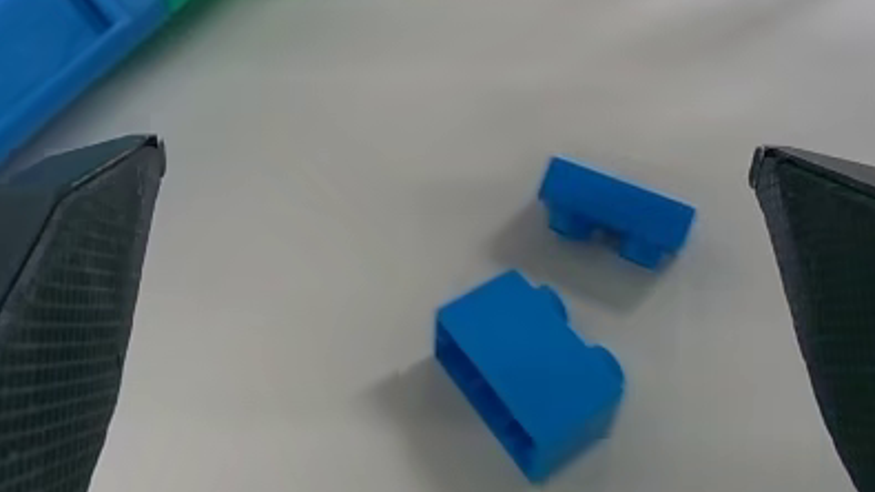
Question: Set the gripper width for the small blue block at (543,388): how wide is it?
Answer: Around 1in.

